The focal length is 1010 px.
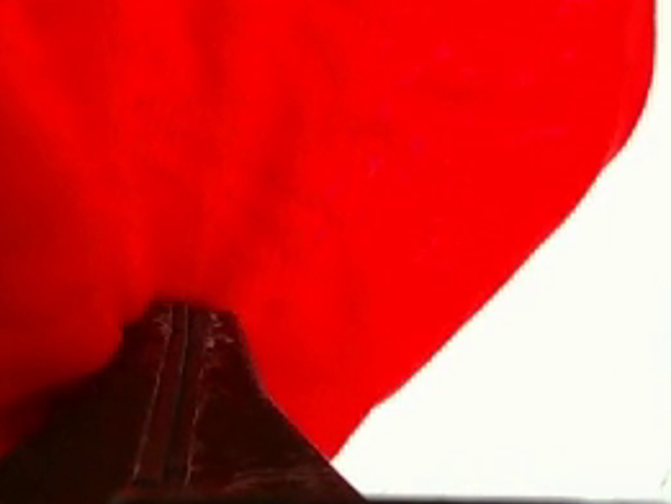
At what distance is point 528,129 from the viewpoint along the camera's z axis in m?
0.190

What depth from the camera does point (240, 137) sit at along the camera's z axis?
14.3cm

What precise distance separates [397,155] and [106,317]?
0.063m

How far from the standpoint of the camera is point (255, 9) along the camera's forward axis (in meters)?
0.139

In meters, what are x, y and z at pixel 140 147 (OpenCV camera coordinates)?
(-0.025, -0.014, 0.129)

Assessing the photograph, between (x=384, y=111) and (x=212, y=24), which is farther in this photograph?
(x=384, y=111)

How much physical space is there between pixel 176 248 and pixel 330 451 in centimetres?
5.7

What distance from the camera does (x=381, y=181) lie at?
0.166 meters

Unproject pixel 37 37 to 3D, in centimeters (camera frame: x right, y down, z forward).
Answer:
(-3.3, -2.4, 10.8)

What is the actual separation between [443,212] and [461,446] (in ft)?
0.304

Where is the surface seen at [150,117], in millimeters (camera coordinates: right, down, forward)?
(-24, -18, 129)

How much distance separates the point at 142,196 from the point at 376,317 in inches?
2.34

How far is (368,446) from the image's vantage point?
218mm

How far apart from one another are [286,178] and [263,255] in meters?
0.012

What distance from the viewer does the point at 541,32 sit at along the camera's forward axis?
18.5 cm

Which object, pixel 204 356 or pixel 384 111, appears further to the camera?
pixel 384 111

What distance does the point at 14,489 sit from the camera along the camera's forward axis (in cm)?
8.0

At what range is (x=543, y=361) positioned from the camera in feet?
0.909

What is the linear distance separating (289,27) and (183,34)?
0.019 meters

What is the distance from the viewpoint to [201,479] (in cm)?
8.5
